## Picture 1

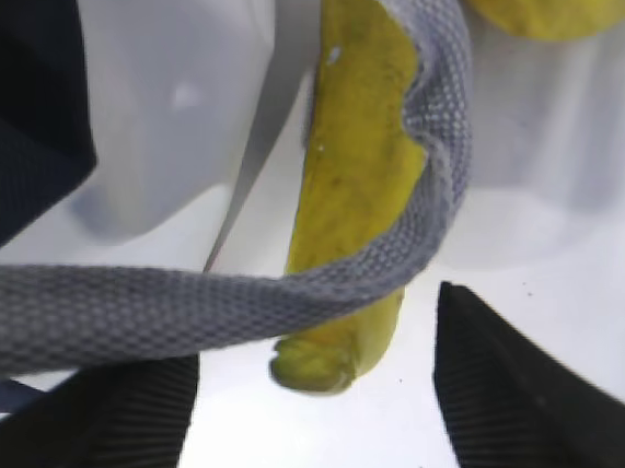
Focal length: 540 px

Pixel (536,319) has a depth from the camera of 7 inches.
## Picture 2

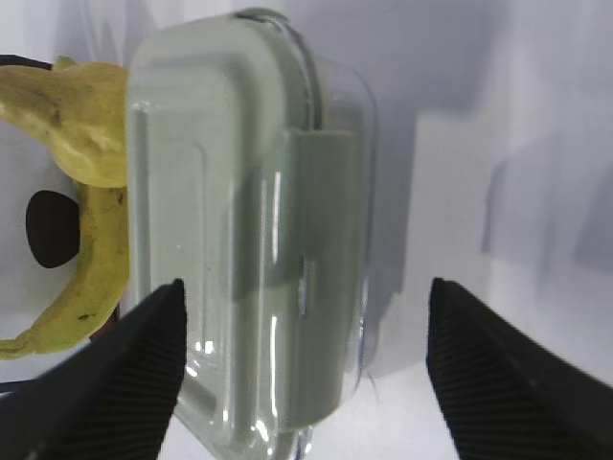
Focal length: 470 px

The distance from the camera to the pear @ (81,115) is 10 inches.
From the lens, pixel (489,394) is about 3 inches away.
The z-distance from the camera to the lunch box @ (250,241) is 5 inches.
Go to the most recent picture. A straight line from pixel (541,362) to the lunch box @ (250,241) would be 3 inches long.
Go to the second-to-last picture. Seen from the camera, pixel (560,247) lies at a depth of 7 inches.
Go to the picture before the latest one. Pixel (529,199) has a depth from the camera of 7 inches.
